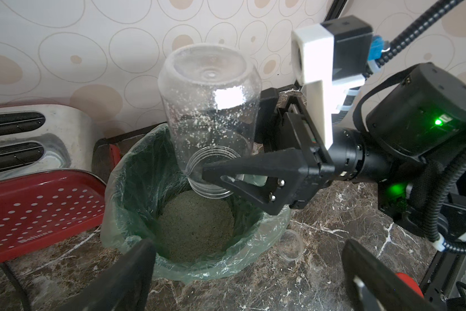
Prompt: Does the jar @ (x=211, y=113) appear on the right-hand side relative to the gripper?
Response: no

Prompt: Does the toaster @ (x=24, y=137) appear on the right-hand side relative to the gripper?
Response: no

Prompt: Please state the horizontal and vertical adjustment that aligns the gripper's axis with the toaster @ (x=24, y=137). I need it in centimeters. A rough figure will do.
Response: Move 34 cm left and 4 cm down.

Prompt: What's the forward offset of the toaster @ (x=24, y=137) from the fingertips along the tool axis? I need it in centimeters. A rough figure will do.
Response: 20 cm or so.

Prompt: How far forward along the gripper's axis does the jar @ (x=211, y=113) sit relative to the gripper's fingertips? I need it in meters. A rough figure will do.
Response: Roughly 0.05 m.

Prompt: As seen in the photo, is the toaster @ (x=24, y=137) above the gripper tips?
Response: Yes.

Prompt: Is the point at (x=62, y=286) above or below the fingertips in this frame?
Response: The point at (x=62, y=286) appears below the fingertips in the frame.

